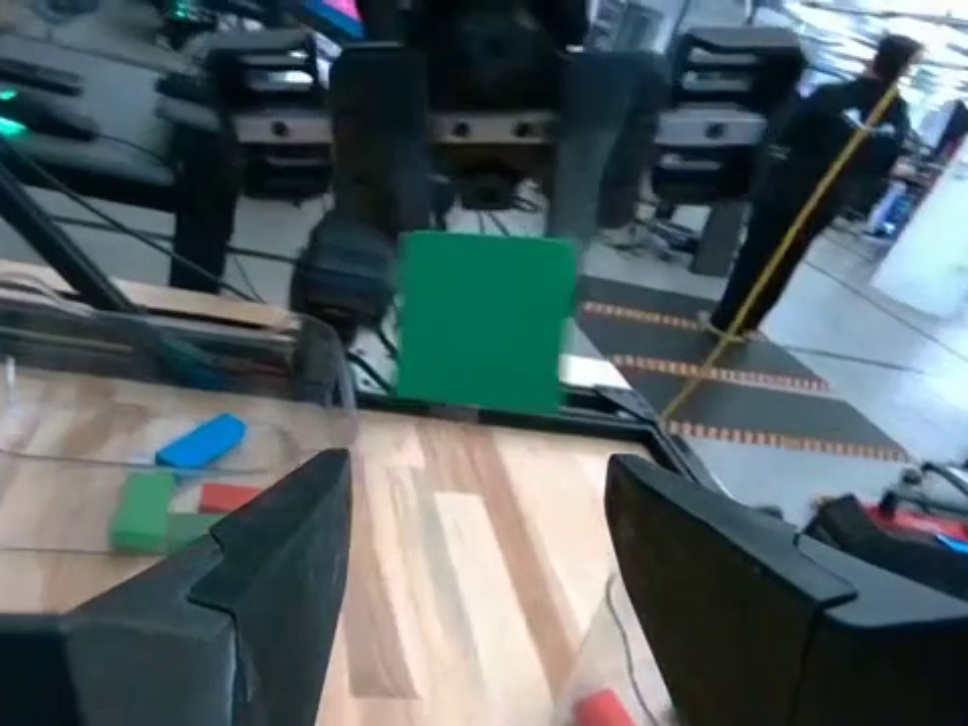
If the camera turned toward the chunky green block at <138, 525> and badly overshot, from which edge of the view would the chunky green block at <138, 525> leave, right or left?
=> right
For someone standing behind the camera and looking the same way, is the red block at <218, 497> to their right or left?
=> left
